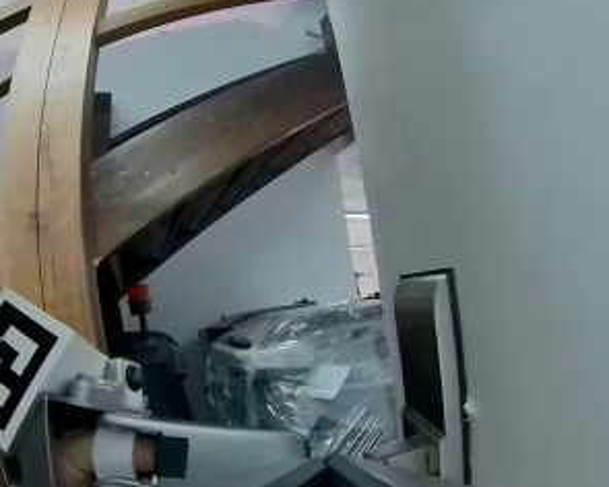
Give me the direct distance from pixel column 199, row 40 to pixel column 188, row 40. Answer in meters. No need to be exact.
0.08m
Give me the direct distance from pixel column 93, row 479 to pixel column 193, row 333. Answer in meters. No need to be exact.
1.92m
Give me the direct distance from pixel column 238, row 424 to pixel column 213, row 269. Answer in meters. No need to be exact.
1.27m
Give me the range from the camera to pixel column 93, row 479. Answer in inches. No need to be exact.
4in
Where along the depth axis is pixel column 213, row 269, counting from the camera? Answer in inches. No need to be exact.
81in
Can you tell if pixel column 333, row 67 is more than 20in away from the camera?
yes
